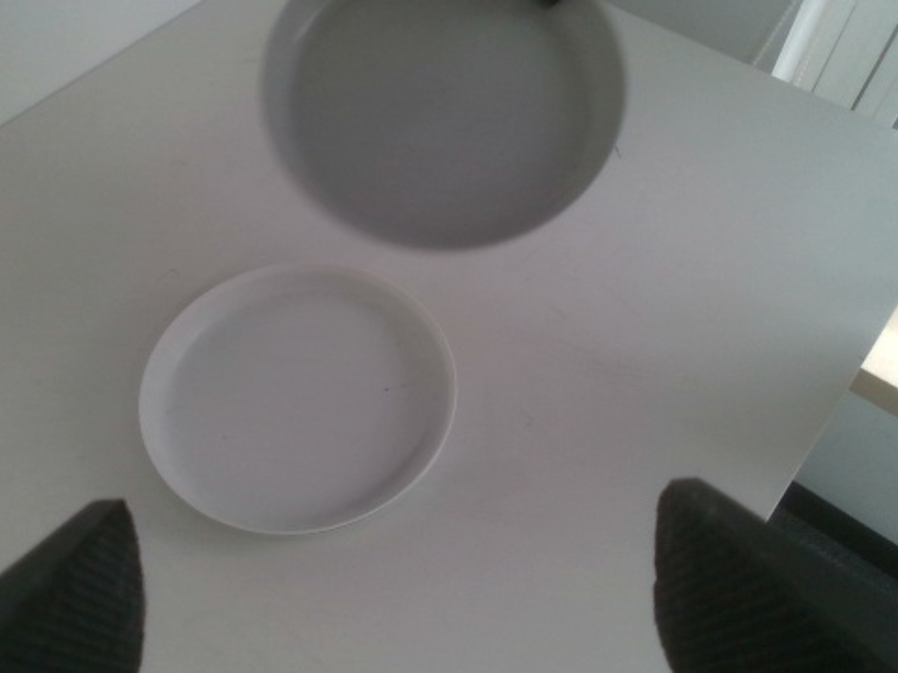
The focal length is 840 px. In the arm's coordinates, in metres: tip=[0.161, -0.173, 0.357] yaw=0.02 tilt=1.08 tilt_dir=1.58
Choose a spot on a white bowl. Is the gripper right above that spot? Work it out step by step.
White bowl: pixel (298, 397)
Spot straight below the gripper: below the picture
Offset right in the picture ≈ -0.054 m
Offset up in the picture ≈ 0.254 m
Picture right, in the arm's axes = (cos(yaw), sin(yaw)) = (cos(0.02), sin(0.02)) = (1.000, 0.020)
Picture up, in the arm's axes = (-sin(yaw), cos(yaw)) = (-0.020, 1.000)
Move = offset right · picture right + offset up · picture up = -0.054 · (1.000, 0.020) + 0.254 · (-0.020, 1.000) = (-0.059, 0.253) m
Goal = tip + move = (0.161, -0.173) + (-0.059, 0.253) = (0.102, 0.080) m
Length of the move = √((-0.059)² + 0.253²) = 0.260 m
Lined up (within 0.02 m)? 0.260 ≥ 0.02, so no
